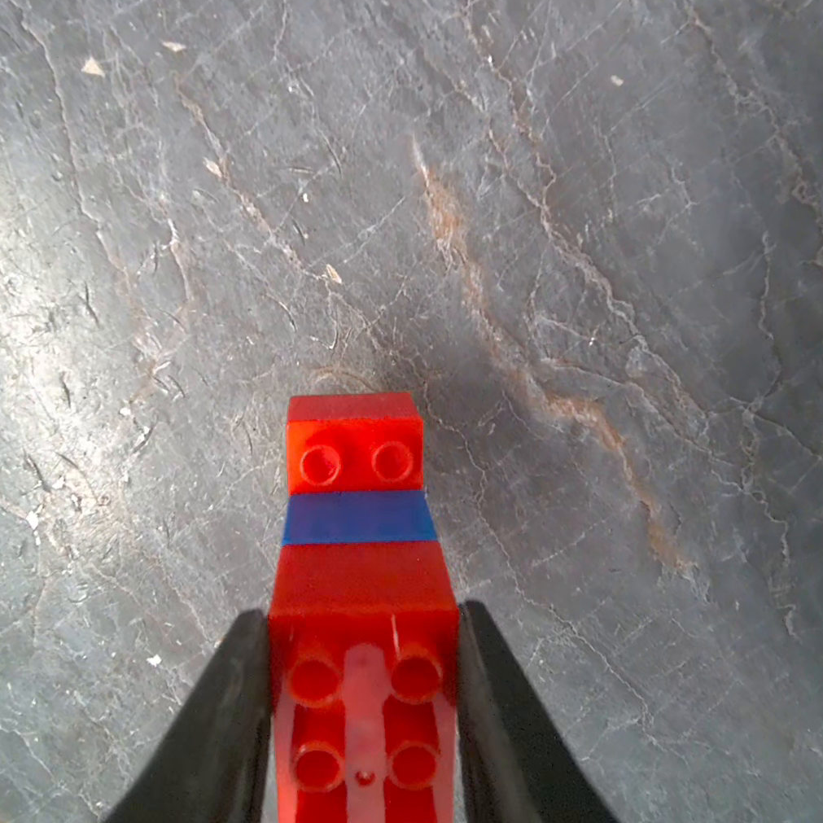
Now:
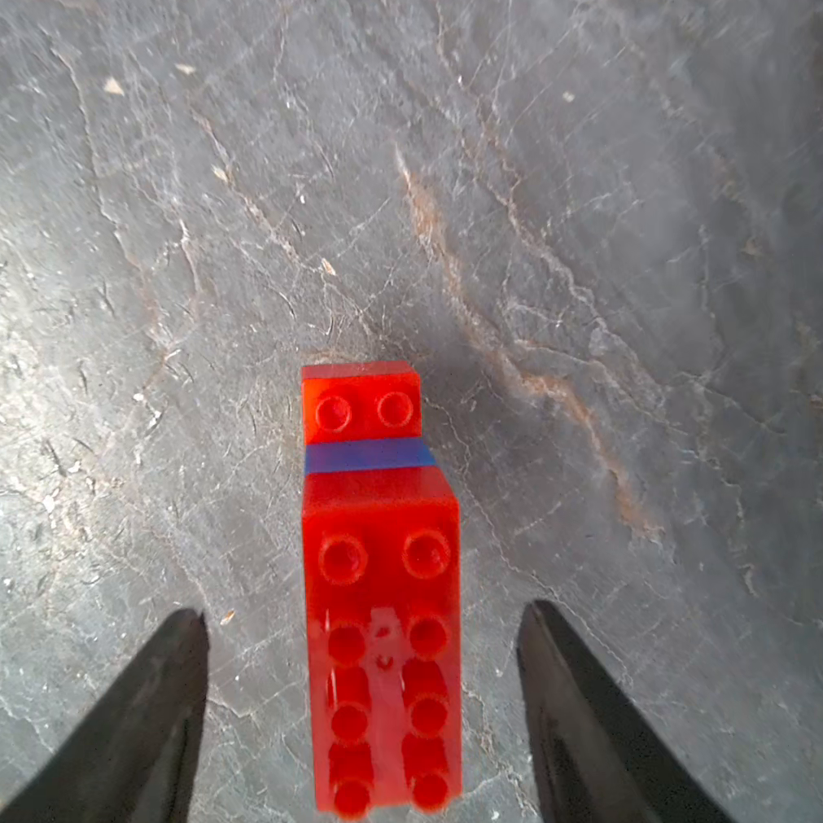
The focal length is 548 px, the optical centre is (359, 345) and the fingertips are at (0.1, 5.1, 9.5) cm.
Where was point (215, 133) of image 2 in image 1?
[207, 121]
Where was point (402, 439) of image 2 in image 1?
[400, 494]
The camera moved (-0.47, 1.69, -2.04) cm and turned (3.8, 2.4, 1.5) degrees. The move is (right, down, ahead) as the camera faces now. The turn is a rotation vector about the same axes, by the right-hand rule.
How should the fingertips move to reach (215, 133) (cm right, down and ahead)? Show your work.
In image 1: (207, 121)
Lens distortion: small
Without the rotation = (207, 121) rotated by (-3.8, -2.4, -1.5) degrees = (181, 164)
Parallax in x = 181 - 215 = -34 px
Pixels from centre = 181 - 359 = -178 px
Depth = (focal length · move right - pixels from centre · move ahead) / parallax = (548 · (-0.47) - (-178) · (-2.04)) / (-34) = (-257.56 - 363.12) / (-34) = -620.68 / (-34) = 18.3 cm
Right of the camera ≈ -4.8 cm
Down from the camera ≈ -6.6 cm
Offset = (right, down, depth) - fingertips = (-4.8, -6.6, 18.3) - (0.1, 5.1, 9.5) = (-4.9, -11.7, 8.8) cm
Between the fingers? no
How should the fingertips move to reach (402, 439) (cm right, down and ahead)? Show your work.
In image 1: (400, 494)
Lens distortion: small
Without the rotation = (400, 494) rotated by (-3.8, -2.4, -1.5) degrees = (382, 533)
Parallax in y = 533 - 439 = 94 px
Pixels from centre = 533 - 345 = 188 px
Depth = (focal length · move down - pixels from centre · move ahead) / parallax = (548 · 1.69 - 188 · (-2.04)) / 94 = (926.12 - (-383.52)) / 94 = 1309.64 / 94 = 13.9 cm
Right of the camera ≈ 1.1 cm
Down from the camera ≈ 2.2 cm
Offset = (right, down, depth) - fingertips = (1.1, 2.2, 13.9) - (0.1, 5.1, 9.5) = (1.0, -2.9, 4.4) cm
Between the fingers? no
